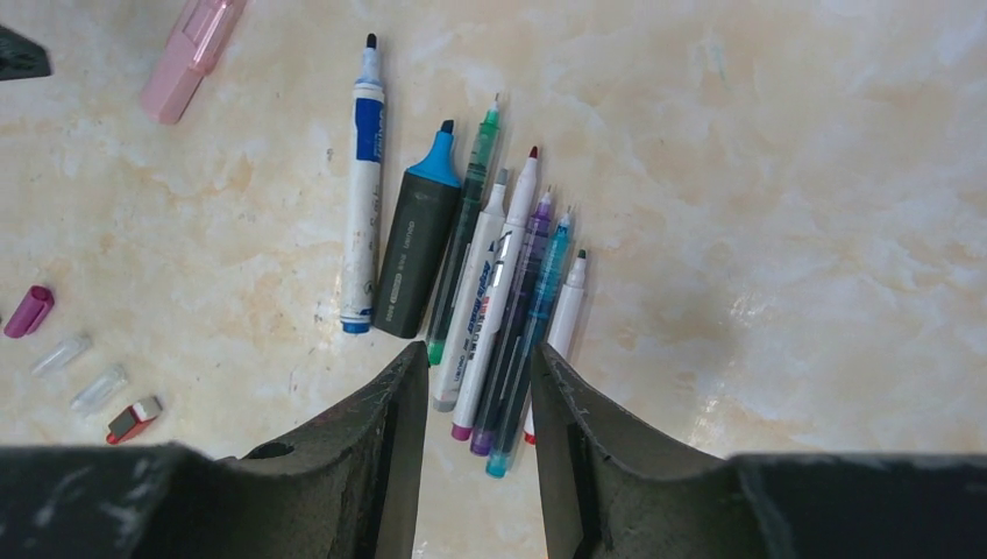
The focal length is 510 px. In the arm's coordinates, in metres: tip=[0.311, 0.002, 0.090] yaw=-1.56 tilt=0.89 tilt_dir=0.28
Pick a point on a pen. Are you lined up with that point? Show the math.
Pen: at (539, 309)
Where the gripper would land, going straight down: (533, 327)
Gap right in the picture ≈ 0.002 m
Gap up in the picture ≈ 0.008 m
Picture right, in the arm's axes = (cos(yaw), sin(yaw)) = (cos(-1.56), sin(-1.56)) = (0.011, -1.000)
Picture up, in the arm's axes = (-sin(yaw), cos(yaw)) = (1.000, 0.011)
Move = gap right × picture right + gap up × picture up = 0.002 × (0.011, -1.000) + 0.008 × (1.000, 0.011) = (0.008, -0.002) m
Goal = tip + move = (0.311, 0.002) + (0.008, -0.002) = (0.319, 0.000) m
Distance to move = √(0.008² + (-0.002)²) = 0.008 m
Lined up (within 0.02 m)? 0.008 < 0.02, so yes
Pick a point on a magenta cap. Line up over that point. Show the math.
Magenta cap: at (38, 299)
Where the gripper would land, going straight down: (533, 327)
Gap right in the picture ≈ -0.321 m
Gap up in the picture ≈ 0.004 m
Picture right, in the arm's axes = (cos(yaw), sin(yaw)) = (cos(-1.56), sin(-1.56)) = (0.011, -1.000)
Picture up, in the arm's axes = (-sin(yaw), cos(yaw)) = (1.000, 0.011)
Move = gap right × picture right + gap up × picture up = -0.321 × (0.011, -1.000) + 0.004 × (1.000, 0.011) = (0.000, 0.321) m
Goal = tip + move = (0.311, 0.002) + (0.000, 0.321) = (0.311, 0.323) m
Distance to move = √(0.000² + 0.321²) = 0.321 m
Already lined up (within 0.02 m)? 0.321 ≥ 0.02, so no
